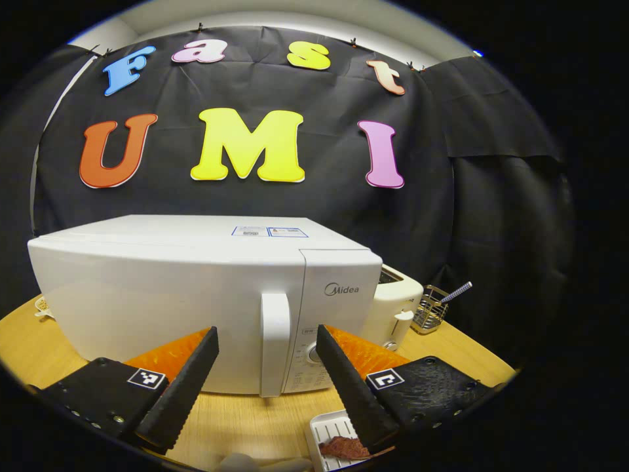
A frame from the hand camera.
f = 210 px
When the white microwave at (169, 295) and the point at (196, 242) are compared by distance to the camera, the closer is the white microwave at (169, 295).
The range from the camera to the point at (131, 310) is five inches.
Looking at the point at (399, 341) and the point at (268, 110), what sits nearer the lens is the point at (399, 341).
